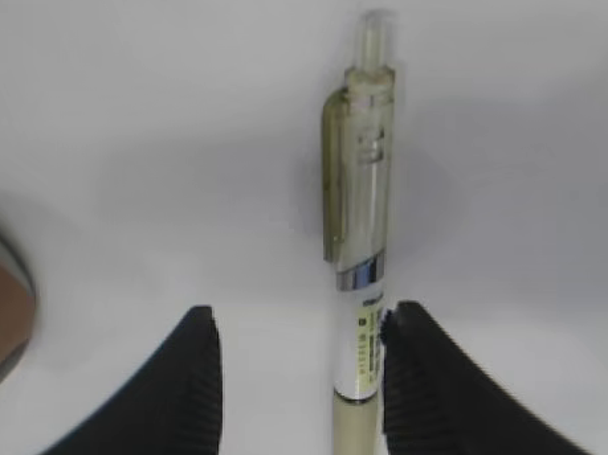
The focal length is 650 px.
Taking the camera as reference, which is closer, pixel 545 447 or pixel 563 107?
pixel 545 447

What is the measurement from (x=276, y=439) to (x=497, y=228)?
0.313ft

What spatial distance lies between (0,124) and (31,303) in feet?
0.167

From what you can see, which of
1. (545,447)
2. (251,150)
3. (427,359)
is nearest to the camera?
(545,447)

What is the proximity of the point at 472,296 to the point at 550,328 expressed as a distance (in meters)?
0.020

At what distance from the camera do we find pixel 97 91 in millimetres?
158

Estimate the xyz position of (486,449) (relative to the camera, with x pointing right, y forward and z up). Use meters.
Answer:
(0.020, 0.075, -0.025)

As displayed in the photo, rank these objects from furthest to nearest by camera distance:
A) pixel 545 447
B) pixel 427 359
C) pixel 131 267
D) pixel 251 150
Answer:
pixel 131 267 → pixel 251 150 → pixel 427 359 → pixel 545 447

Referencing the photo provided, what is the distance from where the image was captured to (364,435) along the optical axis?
17.8cm

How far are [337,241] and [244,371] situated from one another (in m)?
0.058

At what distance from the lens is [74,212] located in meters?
0.176

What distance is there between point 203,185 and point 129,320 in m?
0.052

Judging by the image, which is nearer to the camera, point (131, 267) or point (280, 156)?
point (280, 156)

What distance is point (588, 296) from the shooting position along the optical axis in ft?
0.504

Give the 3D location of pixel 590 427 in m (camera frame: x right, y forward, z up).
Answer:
(0.073, 0.171, -0.051)

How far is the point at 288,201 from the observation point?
6.29 inches

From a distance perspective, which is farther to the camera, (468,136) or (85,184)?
(85,184)

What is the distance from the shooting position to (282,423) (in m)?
0.196

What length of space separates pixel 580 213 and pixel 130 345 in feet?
0.421

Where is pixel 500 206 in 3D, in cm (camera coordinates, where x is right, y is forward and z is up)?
(4.5, 14.9, 0.5)

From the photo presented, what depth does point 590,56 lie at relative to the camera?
0.130m

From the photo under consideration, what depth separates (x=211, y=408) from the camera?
4.21 inches

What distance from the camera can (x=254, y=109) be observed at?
0.494ft
